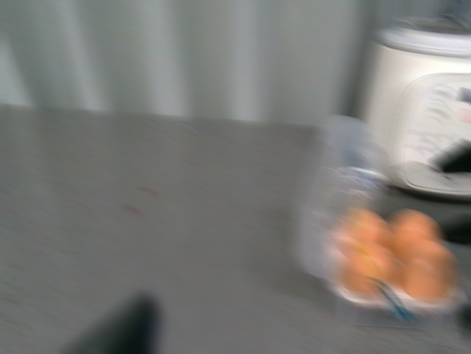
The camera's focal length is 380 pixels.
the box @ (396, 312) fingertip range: 180 mm.
